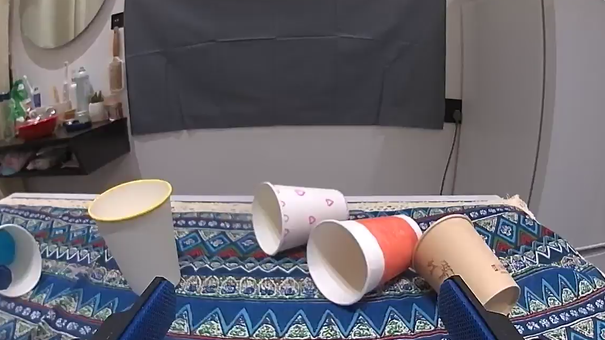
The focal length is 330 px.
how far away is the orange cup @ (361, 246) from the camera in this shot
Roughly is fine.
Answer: 0.23 m.
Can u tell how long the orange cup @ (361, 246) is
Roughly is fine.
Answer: 0.09 m.
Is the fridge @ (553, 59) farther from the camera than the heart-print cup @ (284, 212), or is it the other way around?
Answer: The fridge.
